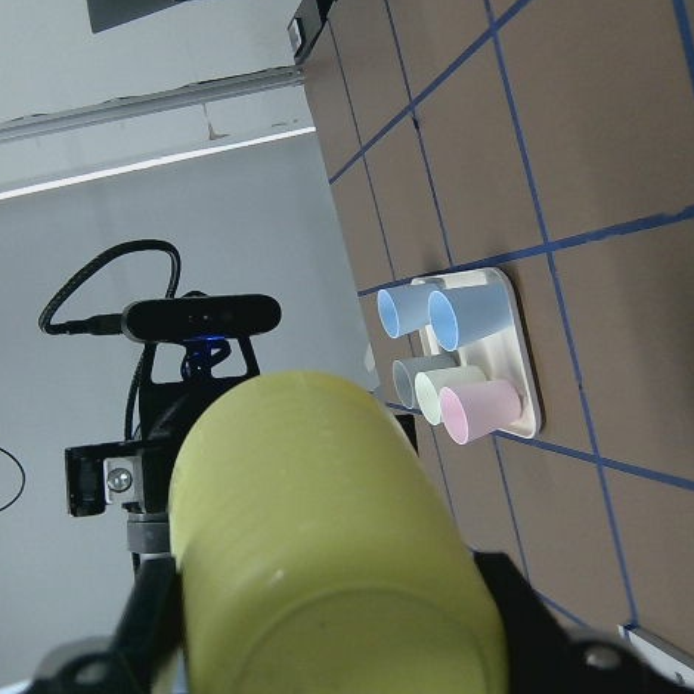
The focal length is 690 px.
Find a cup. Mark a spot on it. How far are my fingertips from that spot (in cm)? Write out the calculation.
Where the fingertips would meet: at (325, 586), depth ≈ 16.0 cm
Cup: at (476, 409), depth ≈ 87.3 cm
Ahead = object depth - fingertip depth = 87.3 - 16.0 = 71.3 cm
Right of the fingertips ≈ 24.4 cm
Down from the fingertips ≈ 3.1 cm
Total distance = √(ahead² + right² + down²) = √(71.3² + 24.4² + 3.1²) = 75.4 cm
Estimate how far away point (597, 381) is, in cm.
71.4
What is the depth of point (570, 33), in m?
0.61
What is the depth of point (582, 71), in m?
0.61
